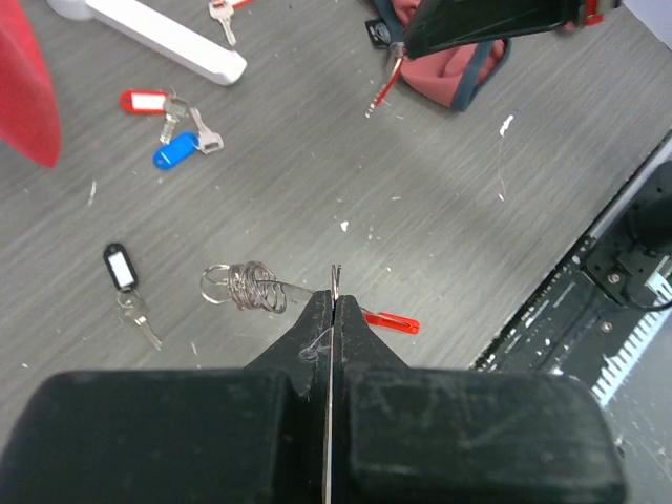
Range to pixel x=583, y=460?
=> 3.1cm.
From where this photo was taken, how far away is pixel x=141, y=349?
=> 36.3cm.
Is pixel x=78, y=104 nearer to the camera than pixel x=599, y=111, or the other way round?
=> Pixel x=78, y=104.
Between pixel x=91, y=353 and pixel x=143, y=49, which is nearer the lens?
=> Pixel x=91, y=353.
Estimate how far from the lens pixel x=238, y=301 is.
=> 38.2cm.
